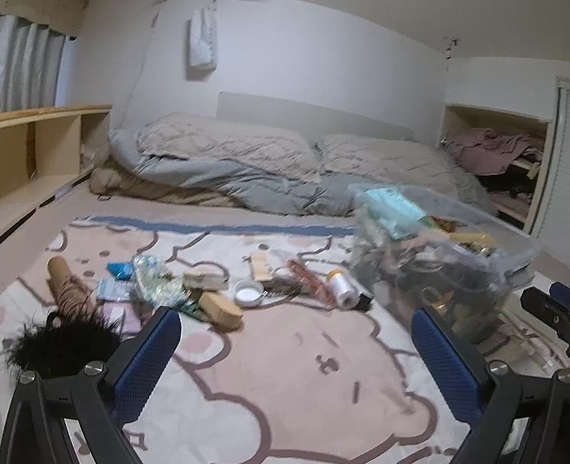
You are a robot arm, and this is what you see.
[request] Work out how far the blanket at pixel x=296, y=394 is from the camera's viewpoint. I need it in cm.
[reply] 29.4 centimeters
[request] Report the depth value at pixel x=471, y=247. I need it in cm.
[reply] 41.1 centimeters
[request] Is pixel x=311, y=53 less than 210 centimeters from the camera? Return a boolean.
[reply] True
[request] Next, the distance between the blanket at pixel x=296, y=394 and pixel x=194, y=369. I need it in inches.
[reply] 5.2 inches
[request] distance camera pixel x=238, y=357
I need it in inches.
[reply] 13.5 inches
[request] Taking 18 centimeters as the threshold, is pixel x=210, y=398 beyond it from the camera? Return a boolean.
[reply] True
